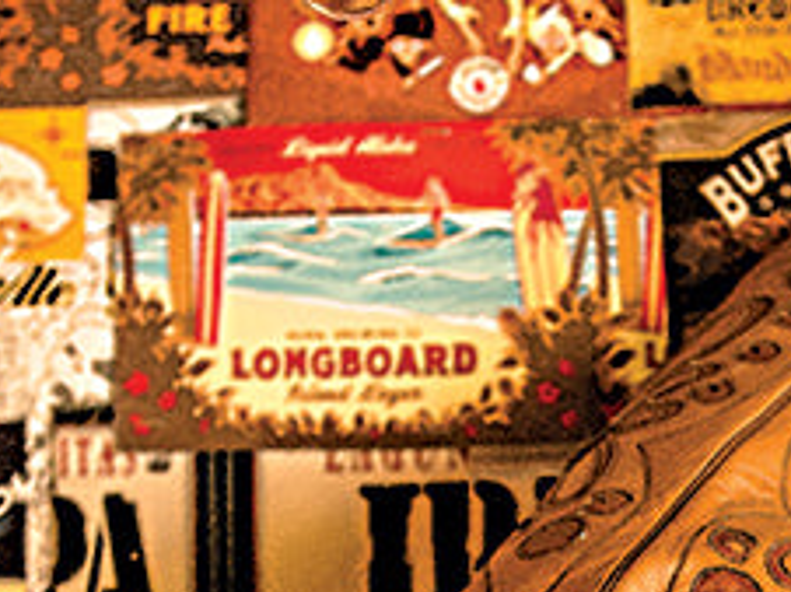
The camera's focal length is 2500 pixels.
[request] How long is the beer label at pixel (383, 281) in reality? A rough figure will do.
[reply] 0.25 m
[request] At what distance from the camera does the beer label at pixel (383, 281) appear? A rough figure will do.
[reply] 1.16 m
